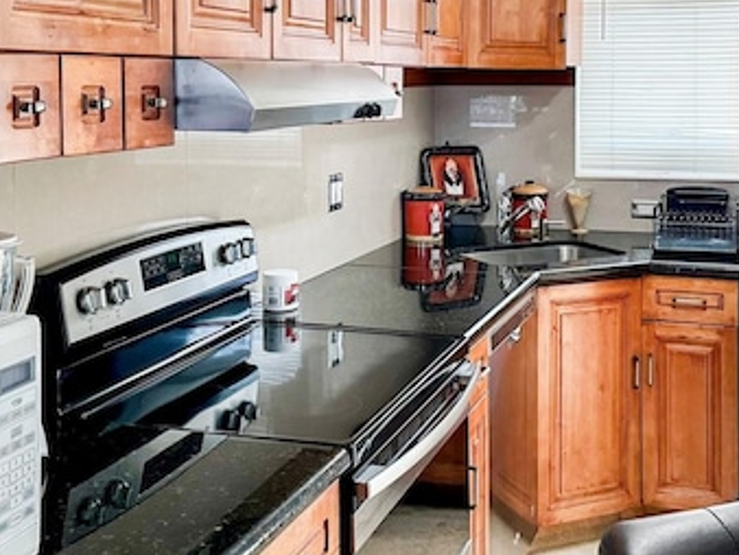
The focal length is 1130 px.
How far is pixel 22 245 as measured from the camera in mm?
2067

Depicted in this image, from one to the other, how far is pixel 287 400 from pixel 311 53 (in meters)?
0.87

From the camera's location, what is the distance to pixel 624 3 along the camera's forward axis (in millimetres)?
4259

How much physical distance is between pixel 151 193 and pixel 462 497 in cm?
95

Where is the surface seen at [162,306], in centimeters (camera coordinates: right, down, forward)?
(-43, 6, 239)

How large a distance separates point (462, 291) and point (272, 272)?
0.56 meters

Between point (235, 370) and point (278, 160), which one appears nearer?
point (235, 370)

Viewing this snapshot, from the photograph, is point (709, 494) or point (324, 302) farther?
point (709, 494)

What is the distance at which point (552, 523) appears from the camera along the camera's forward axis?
11.9ft

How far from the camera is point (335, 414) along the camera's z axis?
76.9 inches

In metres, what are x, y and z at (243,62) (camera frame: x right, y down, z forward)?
(-0.24, -0.41, 2.17)

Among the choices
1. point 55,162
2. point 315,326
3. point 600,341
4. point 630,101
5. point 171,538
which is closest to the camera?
point 171,538

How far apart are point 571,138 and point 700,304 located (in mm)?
1024

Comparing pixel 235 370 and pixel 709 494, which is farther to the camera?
pixel 709 494

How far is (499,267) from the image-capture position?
3.57m

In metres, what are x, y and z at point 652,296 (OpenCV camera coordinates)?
(0.93, 0.06, 3.67)

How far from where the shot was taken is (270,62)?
2.34 m

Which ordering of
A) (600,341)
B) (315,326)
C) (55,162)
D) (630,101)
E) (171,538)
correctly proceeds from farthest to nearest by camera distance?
(630,101)
(600,341)
(315,326)
(55,162)
(171,538)

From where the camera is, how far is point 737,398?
3.57 meters

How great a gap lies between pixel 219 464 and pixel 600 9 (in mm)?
3105

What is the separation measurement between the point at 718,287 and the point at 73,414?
227 cm

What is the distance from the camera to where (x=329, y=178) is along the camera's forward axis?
11.5 ft

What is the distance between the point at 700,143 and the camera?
4190 millimetres
